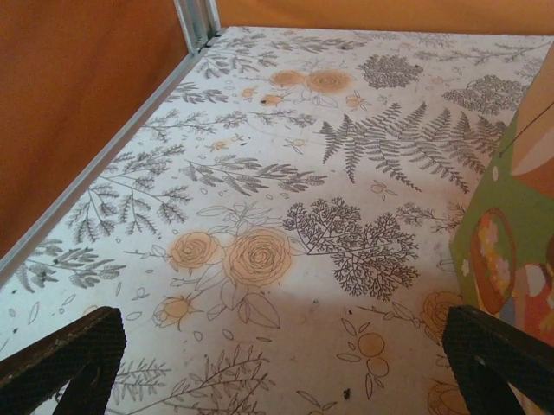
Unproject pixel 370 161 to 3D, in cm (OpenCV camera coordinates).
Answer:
(6.6, -3.3, 24.2)

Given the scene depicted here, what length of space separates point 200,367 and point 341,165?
6.19 inches

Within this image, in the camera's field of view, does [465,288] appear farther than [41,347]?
Yes

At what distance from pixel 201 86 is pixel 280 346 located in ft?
0.86

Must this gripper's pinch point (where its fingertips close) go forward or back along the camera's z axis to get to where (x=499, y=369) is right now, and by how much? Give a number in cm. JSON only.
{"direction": "back", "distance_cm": 2.3}

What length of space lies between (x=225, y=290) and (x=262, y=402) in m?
0.06

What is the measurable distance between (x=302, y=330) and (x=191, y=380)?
58 millimetres

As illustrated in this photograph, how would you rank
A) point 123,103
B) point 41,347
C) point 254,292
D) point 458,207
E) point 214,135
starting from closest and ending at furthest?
1. point 41,347
2. point 254,292
3. point 458,207
4. point 214,135
5. point 123,103

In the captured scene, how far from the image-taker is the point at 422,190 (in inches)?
8.64

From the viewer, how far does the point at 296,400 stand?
0.15 metres

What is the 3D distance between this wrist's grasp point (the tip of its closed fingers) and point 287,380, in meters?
0.08

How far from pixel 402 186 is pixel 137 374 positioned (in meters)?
0.19

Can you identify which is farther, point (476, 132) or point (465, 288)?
point (476, 132)

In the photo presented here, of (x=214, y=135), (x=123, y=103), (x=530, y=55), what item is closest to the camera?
(x=214, y=135)

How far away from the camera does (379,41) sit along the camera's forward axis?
0.35 metres

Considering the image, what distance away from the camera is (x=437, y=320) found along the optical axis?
165 mm

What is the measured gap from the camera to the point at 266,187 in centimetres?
23.5

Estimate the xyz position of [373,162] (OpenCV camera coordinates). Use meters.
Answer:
(0.068, -0.032, 0.241)

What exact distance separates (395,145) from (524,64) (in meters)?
0.17

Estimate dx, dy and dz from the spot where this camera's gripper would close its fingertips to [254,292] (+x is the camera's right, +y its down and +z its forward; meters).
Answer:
(-0.014, 0.014, 0.090)

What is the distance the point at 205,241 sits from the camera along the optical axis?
8.30 inches

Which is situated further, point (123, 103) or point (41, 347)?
point (123, 103)

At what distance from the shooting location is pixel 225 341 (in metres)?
0.17

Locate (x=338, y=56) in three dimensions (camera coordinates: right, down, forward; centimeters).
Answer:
(6.2, -15.3, 34.3)

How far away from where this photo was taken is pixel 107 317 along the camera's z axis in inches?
3.49

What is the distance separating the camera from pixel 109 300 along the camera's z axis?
191mm

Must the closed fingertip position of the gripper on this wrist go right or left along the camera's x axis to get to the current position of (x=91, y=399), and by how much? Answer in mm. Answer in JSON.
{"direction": "left", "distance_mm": 47}
